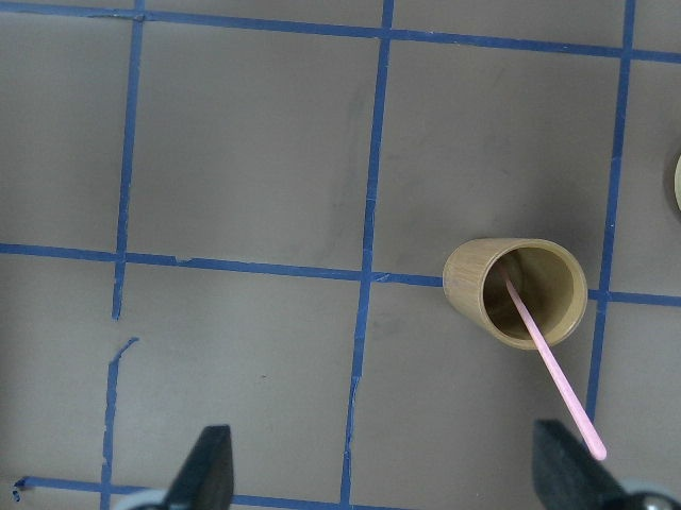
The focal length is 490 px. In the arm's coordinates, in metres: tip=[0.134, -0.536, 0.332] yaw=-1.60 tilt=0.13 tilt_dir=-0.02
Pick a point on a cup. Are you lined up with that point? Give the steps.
Cup: at (547, 276)
Going straight down, the gripper lands at: (357, 319)
Gap right in the picture ≈ 0.161 m
Gap up in the picture ≈ 0.040 m
Picture right, in the arm's axes = (cos(yaw), sin(yaw)) = (cos(-1.60), sin(-1.60)) = (-0.029, -1.000)
Picture up, in the arm's axes = (-sin(yaw), cos(yaw)) = (1.000, -0.029)
Move = gap right × picture right + gap up × picture up = 0.161 × (-0.029, -1.000) + 0.040 × (1.000, -0.029) = (0.035, -0.162) m
New position = tip + move = (0.134, -0.536) + (0.035, -0.162) = (0.169, -0.698) m
Distance to move = √(0.035² + (-0.162)²) = 0.166 m
Lined up (within 0.02 m)? 0.166 ≥ 0.02, so no
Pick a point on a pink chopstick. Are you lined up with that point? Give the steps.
Pink chopstick: at (592, 440)
Going straight down, the gripper lands at: (357, 319)
Gap right in the picture ≈ 0.135 m
Gap up in the picture ≈ -0.054 m
Picture right, in the arm's axes = (cos(yaw), sin(yaw)) = (cos(-1.60), sin(-1.60)) = (-0.029, -1.000)
Picture up, in the arm's axes = (-sin(yaw), cos(yaw)) = (1.000, -0.029)
Move = gap right × picture right + gap up × picture up = 0.135 × (-0.029, -1.000) + (-0.054) × (1.000, -0.029) = (-0.058, -0.133) m
New position = tip + move = (0.134, -0.536) + (-0.058, -0.133) = (0.076, -0.669) m
Distance to move = √((-0.058)² + (-0.133)²) = 0.145 m
Lined up (within 0.02 m)? 0.145 ≥ 0.02, so no
